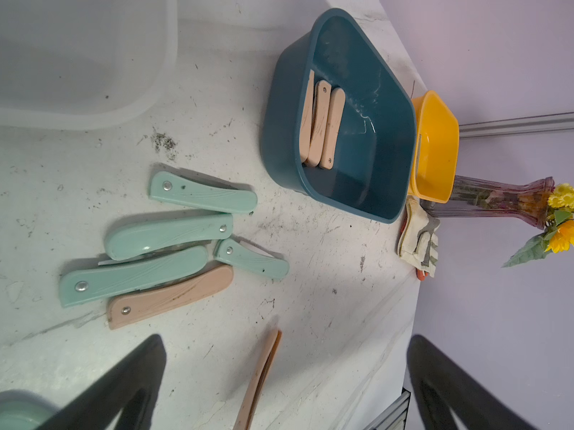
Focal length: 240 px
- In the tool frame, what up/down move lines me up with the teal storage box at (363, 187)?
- down 0.055 m
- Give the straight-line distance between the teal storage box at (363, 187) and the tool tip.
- 0.330 m
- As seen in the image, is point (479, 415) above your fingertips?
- no
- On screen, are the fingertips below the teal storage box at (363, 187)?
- yes
